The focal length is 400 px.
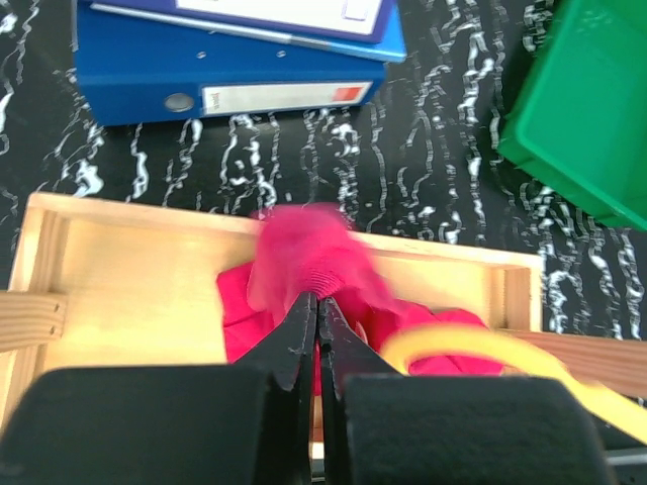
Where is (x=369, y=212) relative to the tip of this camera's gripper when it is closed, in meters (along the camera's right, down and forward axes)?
(0.058, -0.062, 0.350)

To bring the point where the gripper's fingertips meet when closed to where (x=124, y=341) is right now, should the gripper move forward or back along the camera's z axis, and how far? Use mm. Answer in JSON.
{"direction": "forward", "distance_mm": 259}

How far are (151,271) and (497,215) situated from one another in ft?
1.48

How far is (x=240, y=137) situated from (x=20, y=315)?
28.3 centimetres

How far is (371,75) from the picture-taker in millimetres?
441

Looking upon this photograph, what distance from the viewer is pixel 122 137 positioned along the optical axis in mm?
440

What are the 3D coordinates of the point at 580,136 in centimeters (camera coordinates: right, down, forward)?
(39.2, -16.8, 59.8)

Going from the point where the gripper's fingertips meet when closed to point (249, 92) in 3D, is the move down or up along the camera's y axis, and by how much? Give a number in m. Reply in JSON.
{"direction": "up", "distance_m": 0.186}

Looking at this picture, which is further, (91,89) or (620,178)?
(620,178)

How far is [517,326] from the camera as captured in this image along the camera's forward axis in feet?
1.62

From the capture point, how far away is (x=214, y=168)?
46.0 centimetres

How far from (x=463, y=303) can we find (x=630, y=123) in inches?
16.99

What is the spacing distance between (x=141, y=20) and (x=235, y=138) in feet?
0.48

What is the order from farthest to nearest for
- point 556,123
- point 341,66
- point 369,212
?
point 556,123
point 369,212
point 341,66

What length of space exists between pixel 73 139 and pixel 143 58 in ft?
0.42

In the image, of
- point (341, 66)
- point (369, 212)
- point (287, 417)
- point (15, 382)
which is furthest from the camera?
point (369, 212)

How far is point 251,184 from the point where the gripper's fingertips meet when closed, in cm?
34.3

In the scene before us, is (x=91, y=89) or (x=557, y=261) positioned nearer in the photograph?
(x=91, y=89)

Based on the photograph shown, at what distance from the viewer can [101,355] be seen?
15.80 inches

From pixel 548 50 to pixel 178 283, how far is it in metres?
0.57

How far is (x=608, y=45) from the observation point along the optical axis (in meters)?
0.64

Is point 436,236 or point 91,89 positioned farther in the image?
point 436,236

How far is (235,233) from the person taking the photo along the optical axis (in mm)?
425

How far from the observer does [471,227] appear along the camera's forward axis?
1.747 feet

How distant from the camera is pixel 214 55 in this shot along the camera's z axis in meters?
0.40

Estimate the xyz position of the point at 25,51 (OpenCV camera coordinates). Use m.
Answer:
(-0.327, -0.213, 0.426)

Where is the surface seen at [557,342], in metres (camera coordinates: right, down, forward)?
(0.241, 0.099, 0.405)
